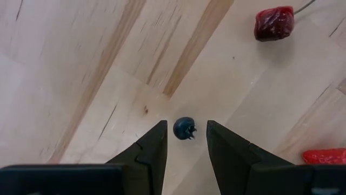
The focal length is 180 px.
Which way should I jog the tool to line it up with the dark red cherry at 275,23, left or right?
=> For the dark red cherry at 275,23, it's right.
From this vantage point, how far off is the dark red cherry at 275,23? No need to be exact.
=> 9 centimetres from the camera.
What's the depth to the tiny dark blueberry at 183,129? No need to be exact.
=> I'd estimate 11 centimetres.
